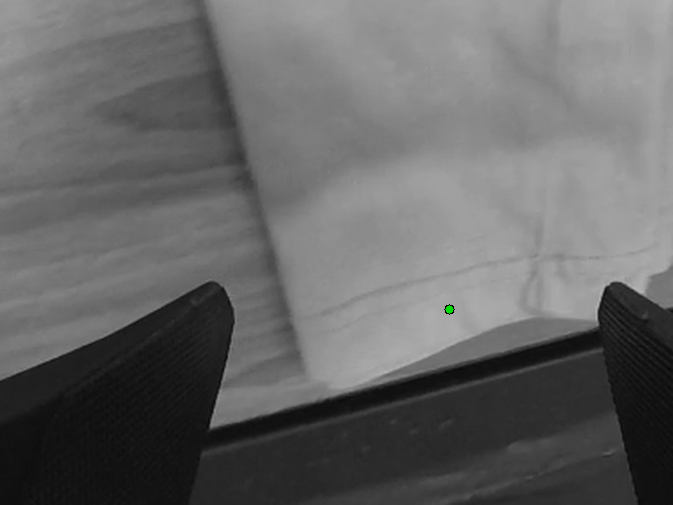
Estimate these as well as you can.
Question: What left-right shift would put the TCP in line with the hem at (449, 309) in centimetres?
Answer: 1 to the right

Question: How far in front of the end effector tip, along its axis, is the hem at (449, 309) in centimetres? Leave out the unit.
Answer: 4

